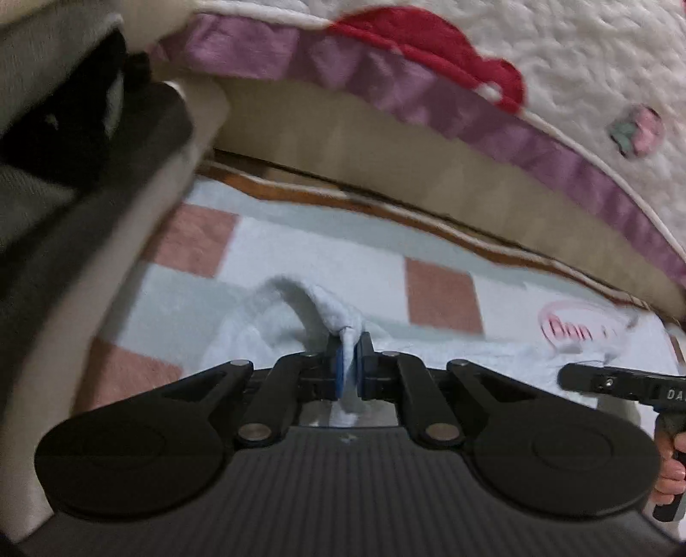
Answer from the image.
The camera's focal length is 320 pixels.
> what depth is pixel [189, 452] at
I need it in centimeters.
5.1 centimeters from the camera.
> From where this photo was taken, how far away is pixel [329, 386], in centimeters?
Approximately 10.1 centimeters.
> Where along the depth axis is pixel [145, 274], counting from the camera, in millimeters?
Around 179 millimeters.
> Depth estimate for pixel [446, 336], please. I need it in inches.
Somewhere near 8.8 inches.
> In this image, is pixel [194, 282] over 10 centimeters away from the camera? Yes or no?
Yes.
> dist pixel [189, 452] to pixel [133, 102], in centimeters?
Around 17.0 centimeters, point to point.
